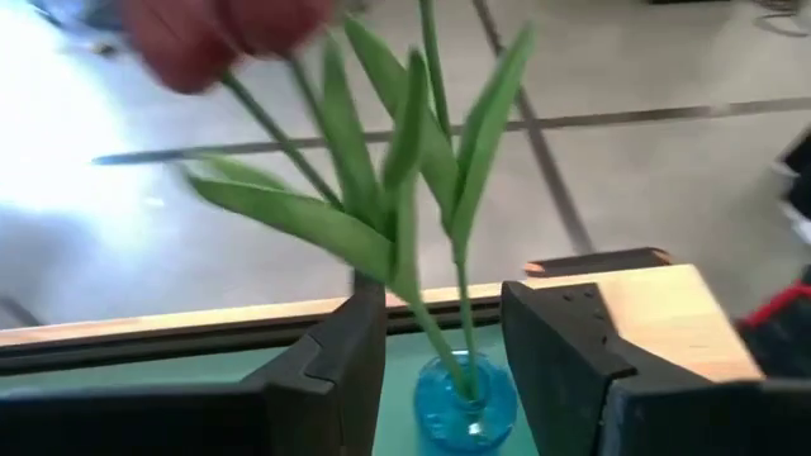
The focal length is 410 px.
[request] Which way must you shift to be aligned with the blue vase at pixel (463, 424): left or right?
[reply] Right, that's it.
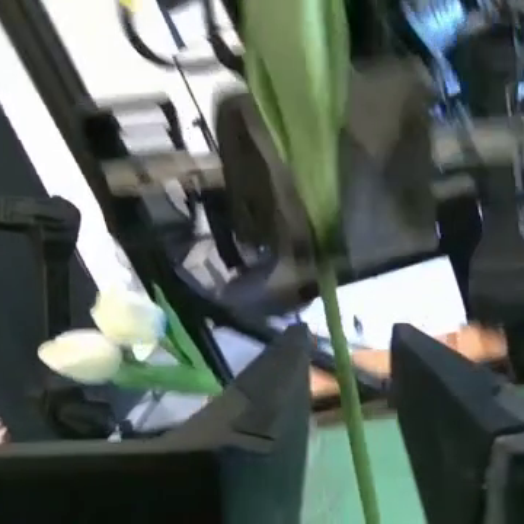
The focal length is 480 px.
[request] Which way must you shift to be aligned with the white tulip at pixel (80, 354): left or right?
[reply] Left, that's it.
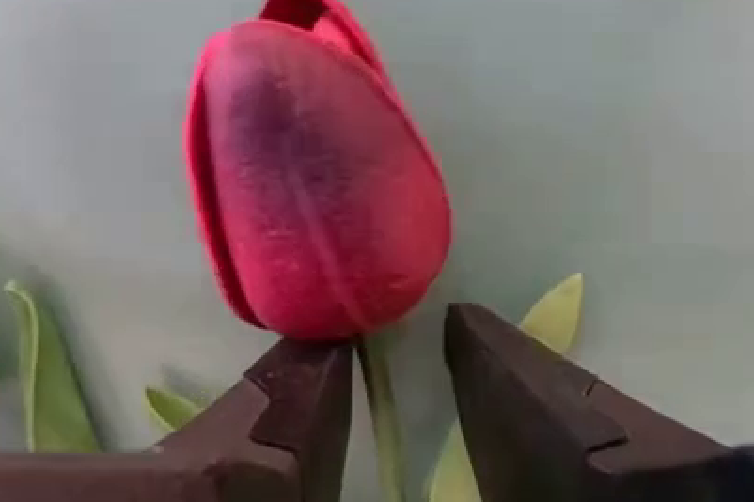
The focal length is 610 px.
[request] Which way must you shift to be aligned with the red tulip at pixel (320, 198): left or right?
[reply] Left, that's it.
